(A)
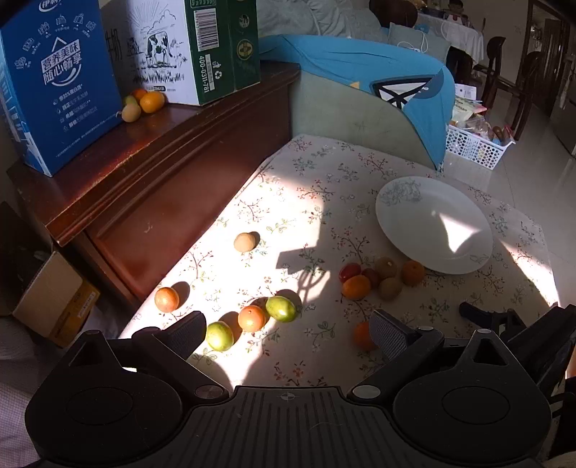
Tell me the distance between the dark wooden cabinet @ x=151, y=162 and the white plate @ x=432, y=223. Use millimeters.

396 millimetres

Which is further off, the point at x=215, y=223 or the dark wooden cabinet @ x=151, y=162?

the point at x=215, y=223

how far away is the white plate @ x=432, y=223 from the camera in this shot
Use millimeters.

380 millimetres

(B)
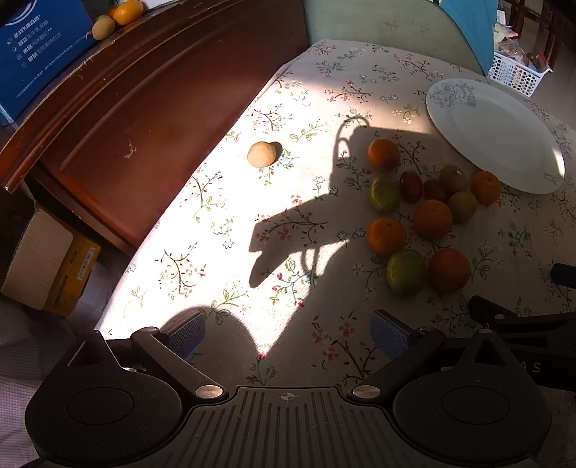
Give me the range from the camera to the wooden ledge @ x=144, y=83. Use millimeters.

180 millimetres

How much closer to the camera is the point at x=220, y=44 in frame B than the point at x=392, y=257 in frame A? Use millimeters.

120 millimetres

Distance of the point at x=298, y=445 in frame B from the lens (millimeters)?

44 millimetres

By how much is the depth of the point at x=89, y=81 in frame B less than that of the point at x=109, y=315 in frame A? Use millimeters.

297 millimetres

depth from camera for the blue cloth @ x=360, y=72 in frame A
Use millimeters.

399 millimetres

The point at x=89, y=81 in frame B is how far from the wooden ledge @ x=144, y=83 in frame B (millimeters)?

63 millimetres

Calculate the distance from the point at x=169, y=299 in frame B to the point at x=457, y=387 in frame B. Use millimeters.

220 millimetres

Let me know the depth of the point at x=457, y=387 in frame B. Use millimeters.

54 millimetres

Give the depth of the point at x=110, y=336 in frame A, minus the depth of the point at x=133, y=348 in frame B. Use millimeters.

321 millimetres

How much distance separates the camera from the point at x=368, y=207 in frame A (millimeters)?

405 millimetres

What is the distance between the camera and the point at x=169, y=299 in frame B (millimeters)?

215 millimetres

